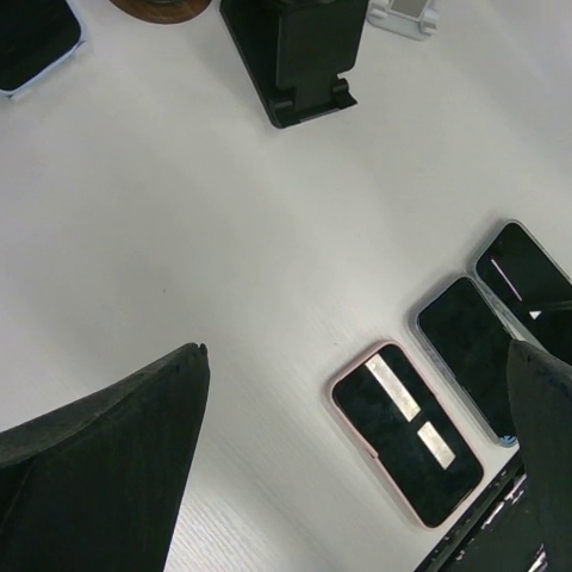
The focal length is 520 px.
[request] For the tall stand located at 316,54, what's the left/right correction for the gripper? Roughly is fine.
[reply] From here, 3 cm left.
[request] how far till the fingertips are even with the tall stand located at 316,54
Roughly is fine.
[reply] 28 cm or so.
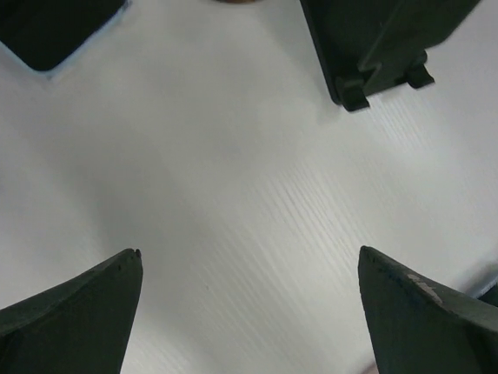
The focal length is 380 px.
[request] For the blue-cased phone located at 44,26, what's the left/right correction for the gripper? Roughly is fine.
[reply] From here, 10 cm left.
[request] how far till the fingertips are even with the blue-cased phone located at 44,26
Roughly is fine.
[reply] 11 cm or so.
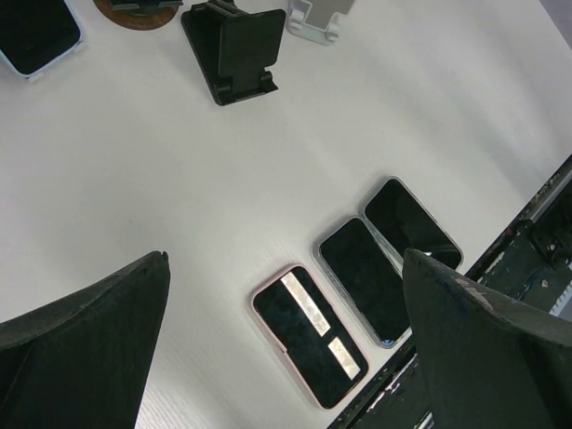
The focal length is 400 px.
[request] For the pink case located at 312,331, what's the left/right correction for the gripper? Roughly is fine.
[reply] From here, 3 cm right.
[request] how far till the fingertips are even with the pink case
Roughly is fine.
[reply] 9 cm or so.
